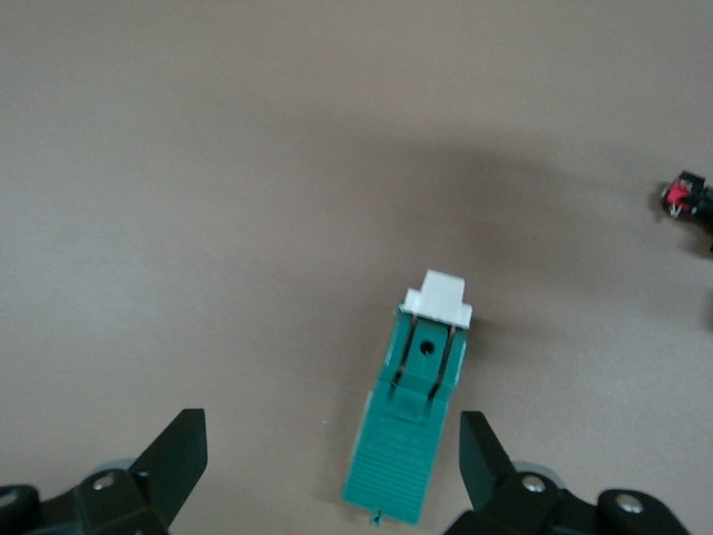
hey which is further back, the point at (208, 275) or the switch @ (412, 436) the point at (208, 275)
What's the range from the camera to the point at (572, 79) (centimetres)? approx. 36cm
what is distance of the point at (690, 68) to the camera
Measure in centimetres. approx. 37cm
How far away from the viewer does the point at (450, 515) sit (centimetres)? approx. 25cm
Let me know the depth of the point at (157, 124). Measure in centimetres. approx. 34cm
